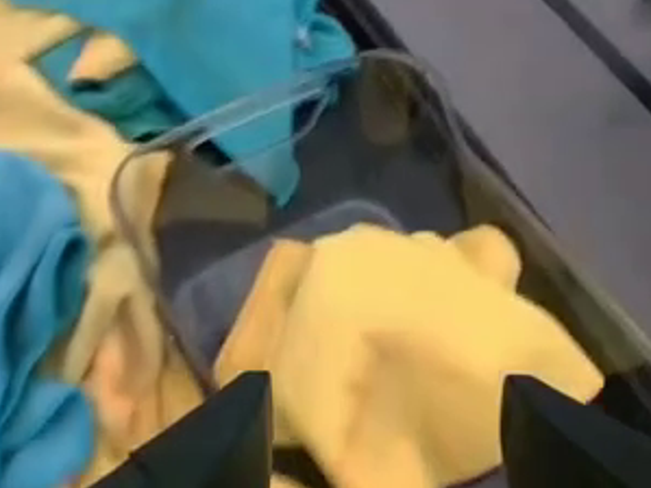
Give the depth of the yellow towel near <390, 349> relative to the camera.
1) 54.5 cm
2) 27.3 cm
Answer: 2
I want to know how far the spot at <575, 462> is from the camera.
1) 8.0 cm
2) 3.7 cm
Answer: 1
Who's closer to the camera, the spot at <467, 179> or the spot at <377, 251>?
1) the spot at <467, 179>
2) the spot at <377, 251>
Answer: 2
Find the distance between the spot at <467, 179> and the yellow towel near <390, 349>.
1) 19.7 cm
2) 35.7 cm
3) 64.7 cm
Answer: 1
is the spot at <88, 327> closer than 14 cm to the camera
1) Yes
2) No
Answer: 2
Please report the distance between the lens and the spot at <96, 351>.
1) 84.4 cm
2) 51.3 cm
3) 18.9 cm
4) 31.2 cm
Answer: 4
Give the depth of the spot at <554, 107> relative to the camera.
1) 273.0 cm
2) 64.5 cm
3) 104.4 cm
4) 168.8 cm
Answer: 4
